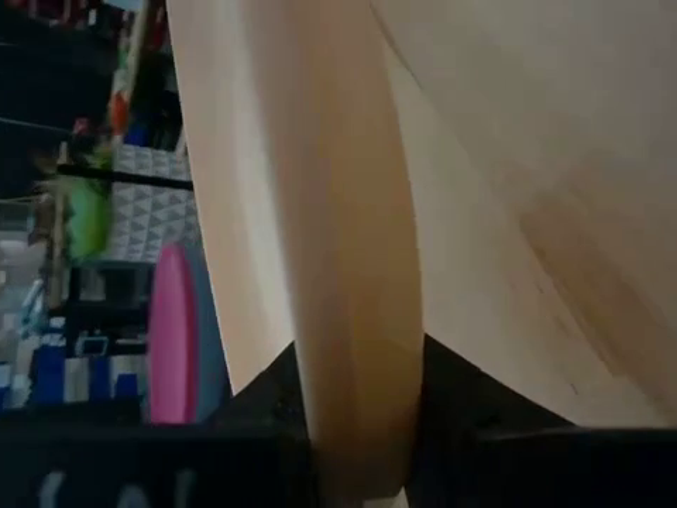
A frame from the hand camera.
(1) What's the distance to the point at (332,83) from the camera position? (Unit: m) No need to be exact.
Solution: 0.06 m.
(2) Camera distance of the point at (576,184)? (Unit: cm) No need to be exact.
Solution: It's about 19 cm away.
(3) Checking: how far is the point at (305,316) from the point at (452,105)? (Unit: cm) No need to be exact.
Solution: Close to 21 cm.
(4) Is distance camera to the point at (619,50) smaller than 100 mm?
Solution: no
